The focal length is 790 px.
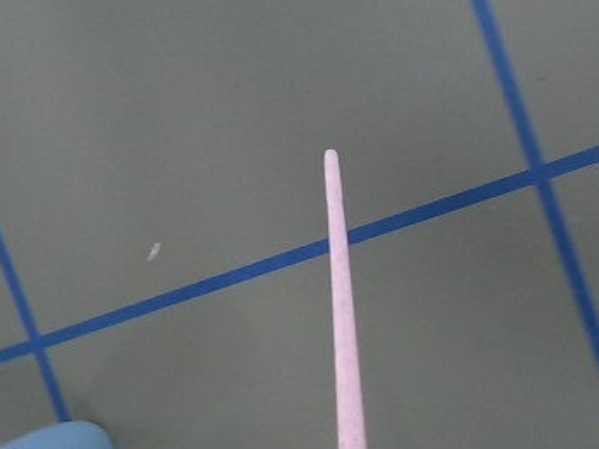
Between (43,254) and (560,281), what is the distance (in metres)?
0.375

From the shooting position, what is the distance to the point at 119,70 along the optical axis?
57.1 cm

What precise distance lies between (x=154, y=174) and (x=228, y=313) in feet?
0.377

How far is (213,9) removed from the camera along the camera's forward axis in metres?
0.551

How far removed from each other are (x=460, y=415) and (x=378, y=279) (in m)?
0.108

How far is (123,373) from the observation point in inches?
23.30

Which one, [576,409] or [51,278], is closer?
[576,409]

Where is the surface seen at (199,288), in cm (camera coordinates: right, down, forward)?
(-7.2, 4.7, 57.1)

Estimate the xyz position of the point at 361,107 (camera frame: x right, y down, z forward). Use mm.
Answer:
(42, -79, 532)

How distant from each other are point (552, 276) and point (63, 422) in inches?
14.95

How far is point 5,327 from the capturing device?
612 mm

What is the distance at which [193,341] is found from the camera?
57.6 centimetres

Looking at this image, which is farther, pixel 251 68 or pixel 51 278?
pixel 51 278

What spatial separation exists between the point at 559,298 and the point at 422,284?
0.289 feet

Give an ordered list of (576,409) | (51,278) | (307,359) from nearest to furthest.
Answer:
(576,409) → (307,359) → (51,278)

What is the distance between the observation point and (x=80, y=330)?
59.7cm

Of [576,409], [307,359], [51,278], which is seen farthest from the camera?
[51,278]

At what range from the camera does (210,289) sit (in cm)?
57.0

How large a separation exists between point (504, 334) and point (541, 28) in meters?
0.199

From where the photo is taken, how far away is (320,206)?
54.5cm

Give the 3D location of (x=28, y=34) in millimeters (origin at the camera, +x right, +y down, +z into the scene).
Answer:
(-201, -141, 586)

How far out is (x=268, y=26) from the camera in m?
0.543

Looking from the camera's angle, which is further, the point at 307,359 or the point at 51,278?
the point at 51,278
